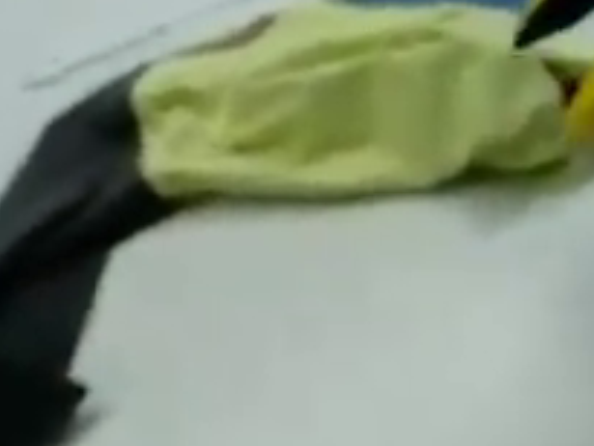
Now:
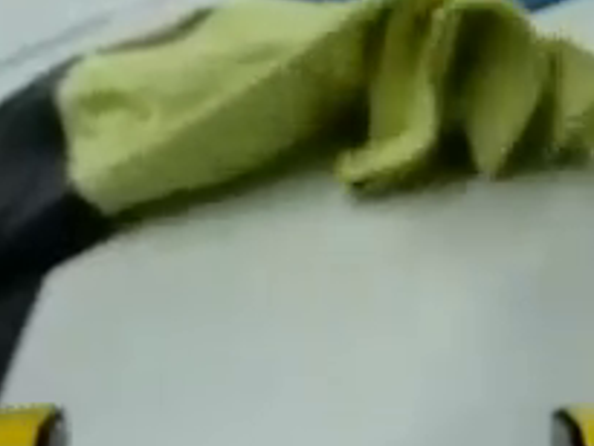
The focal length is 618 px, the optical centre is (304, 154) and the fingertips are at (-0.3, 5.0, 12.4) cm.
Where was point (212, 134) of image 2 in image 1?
[282, 130]
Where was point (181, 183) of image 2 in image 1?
[251, 173]
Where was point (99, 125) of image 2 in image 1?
[168, 122]
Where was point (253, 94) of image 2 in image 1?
[322, 94]
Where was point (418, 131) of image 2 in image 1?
[479, 127]
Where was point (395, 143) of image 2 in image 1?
[457, 138]
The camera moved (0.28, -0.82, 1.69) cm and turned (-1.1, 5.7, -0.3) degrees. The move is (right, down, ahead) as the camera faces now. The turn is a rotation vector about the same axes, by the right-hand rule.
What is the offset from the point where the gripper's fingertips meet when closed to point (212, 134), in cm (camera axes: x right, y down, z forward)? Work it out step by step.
In image 1: (282, 130)
Lens distortion: small
With the camera's turn undone = (282, 130) rotated by (1.1, -5.7, 0.3) degrees = (220, 118)
Disparity in y = 118 - 134 = -16 px
Pixels from centre = 118 - 154 = -36 px
Depth = (focal length * move down - pixels from centre * move ahead) / disparity = (618 * (-0.82) - (-36) * 1.69) / (-16) = (-506.76 - (-60.84)) / (-16) = -445.92 / (-16) = 27.9 cm
Right of the camera = (x - centre x) * depth / focal length = (212 - 304) * 27.9 / 618 = -4.2 cm
Down from the camera = (y - centre y) * depth / focal length = (134 - 154) * 27.9 / 618 = -0.9 cm
From the fingertips = (right, down, depth) - fingertips = (-4.2, -0.9, 27.9) - (-0.3, 5.0, 12.4) = (-3.9, -5.9, 15.5) cm
Between the fingers? no
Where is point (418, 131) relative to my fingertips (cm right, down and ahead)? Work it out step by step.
In image 1: (479, 127)
Lens distortion: too large to triangulate
Depth by eye ≈ 27.2 cm
Right of the camera = (x - centre x) * depth / focal length = (418 - 304) * 27.2 / 618 = 5.0 cm
Down from the camera = (y - centre y) * depth / focal length = (131 - 154) * 27.2 / 618 = -1.0 cm
From the fingertips = (right, down, depth) - fingertips = (5.0, -1.0, 27.2) - (-0.3, 5.0, 12.4) = (5.3, -6.0, 14.8) cm
Between the fingers? no
